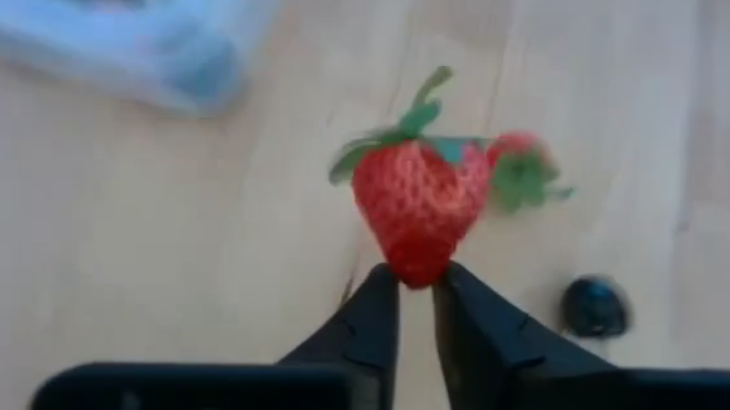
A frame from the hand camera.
Guess how far point column 307, row 225 is from the lens. (Unit: centimeters) A rough figure will do.
Approximately 16 centimeters.
camera distance: point column 398, row 31 less than the red strawberry seen at column 421, row 202?
no
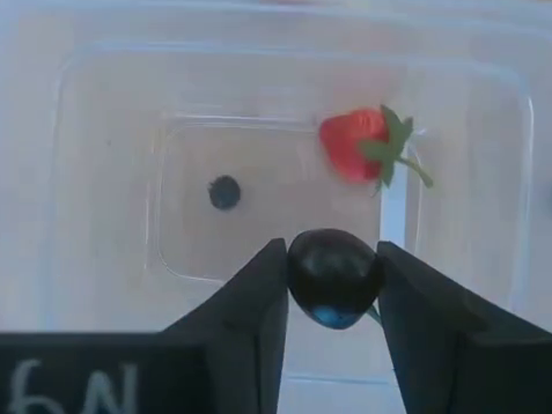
Guess how far point column 314, row 384 is from the lens. (Unit: centimeters) A rough figure will do.
Approximately 18 centimeters.
camera distance: the dark round berry seen at column 331, row 276 less than the red strawberry seen at column 353, row 141?
yes
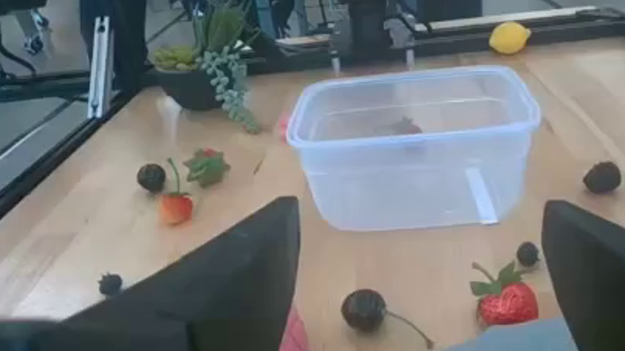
Guess how far the dark cherry seen at column 364, row 310 is from the lens. (Unit: centimeters) A rough figure will do.
Approximately 28 centimeters.
camera distance: point column 109, row 138 less than point column 87, row 204?
no
